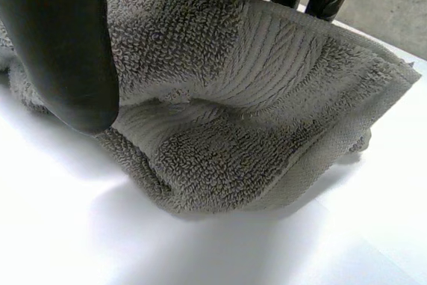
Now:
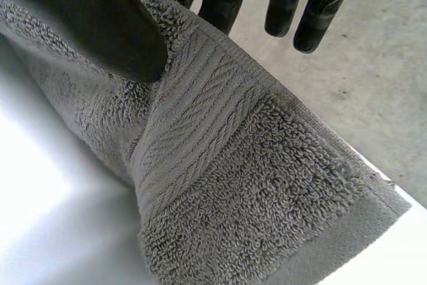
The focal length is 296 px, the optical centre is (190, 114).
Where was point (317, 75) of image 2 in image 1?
[417, 10]
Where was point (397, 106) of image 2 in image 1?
out of view
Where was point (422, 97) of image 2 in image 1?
out of view
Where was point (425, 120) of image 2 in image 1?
out of view
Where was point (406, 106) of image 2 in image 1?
out of view
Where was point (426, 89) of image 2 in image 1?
out of view
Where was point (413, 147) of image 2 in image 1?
out of view
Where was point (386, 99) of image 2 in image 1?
out of view
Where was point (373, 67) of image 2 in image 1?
out of view
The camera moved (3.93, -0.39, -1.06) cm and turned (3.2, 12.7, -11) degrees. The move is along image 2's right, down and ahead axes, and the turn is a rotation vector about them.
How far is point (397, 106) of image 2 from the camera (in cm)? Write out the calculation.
Match in image 1: out of view, so can't triangulate
Depth: about 56.8 cm
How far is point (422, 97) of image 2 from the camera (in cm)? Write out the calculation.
Match in image 1: out of view, so can't triangulate
Depth: about 54.3 cm
